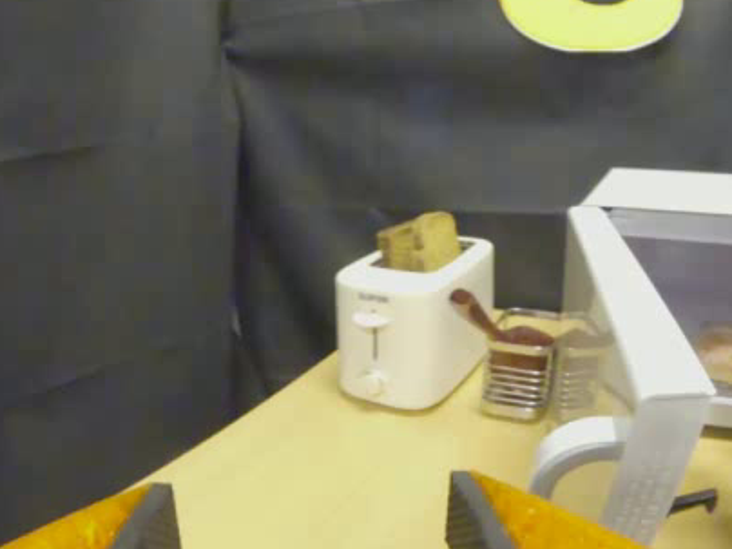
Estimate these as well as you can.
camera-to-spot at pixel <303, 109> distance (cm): 99.7
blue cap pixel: no blue cap in this image
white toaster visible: 1
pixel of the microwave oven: <689, 292>
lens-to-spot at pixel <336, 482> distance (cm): 52.4
